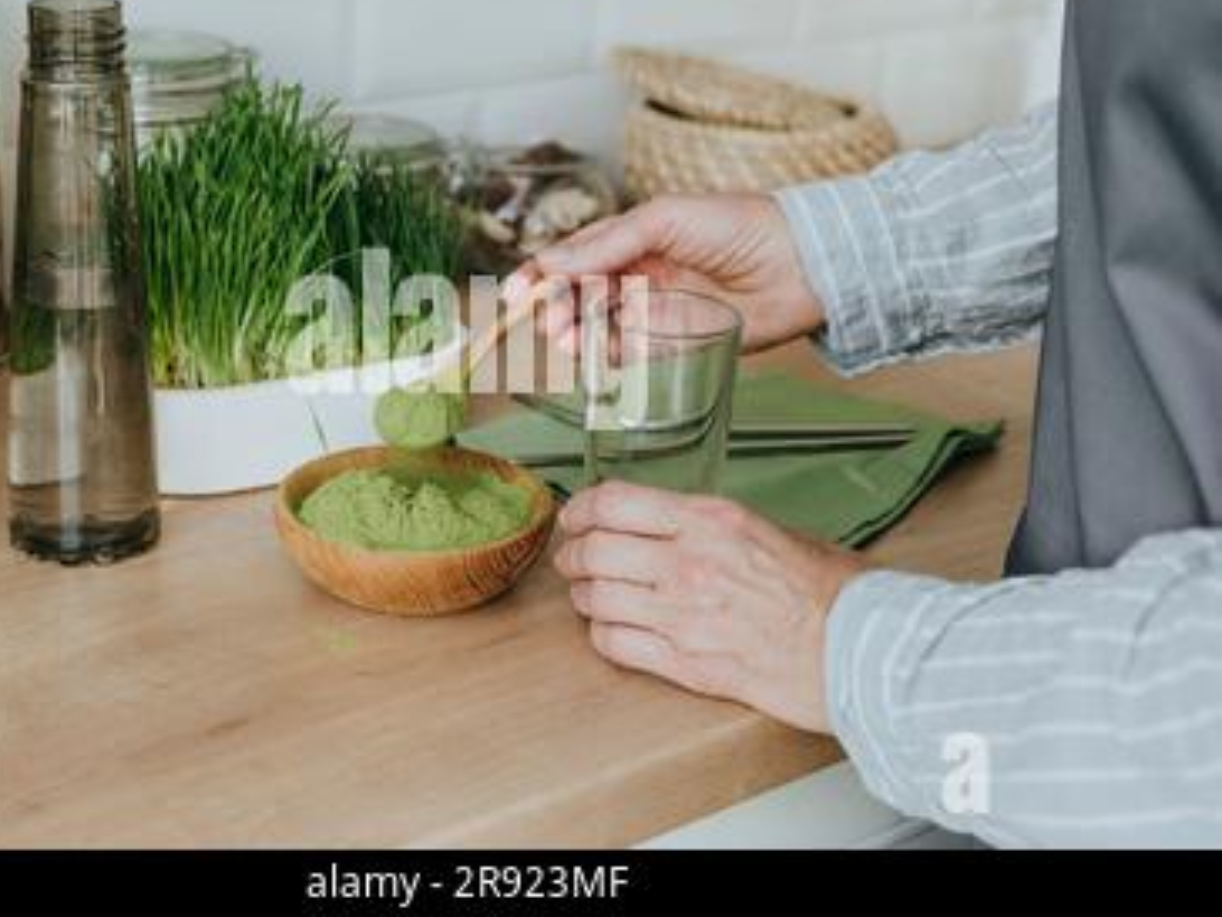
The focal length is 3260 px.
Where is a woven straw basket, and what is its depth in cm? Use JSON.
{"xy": [736, 129], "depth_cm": 177.9}
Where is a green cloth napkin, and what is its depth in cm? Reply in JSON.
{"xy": [790, 475], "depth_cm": 146.3}
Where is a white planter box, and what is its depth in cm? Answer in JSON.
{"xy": [273, 424], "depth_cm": 141.7}
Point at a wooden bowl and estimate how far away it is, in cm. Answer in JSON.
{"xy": [411, 565], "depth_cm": 128.9}
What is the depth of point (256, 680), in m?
1.26
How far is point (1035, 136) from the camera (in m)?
1.52
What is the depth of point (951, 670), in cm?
122.8
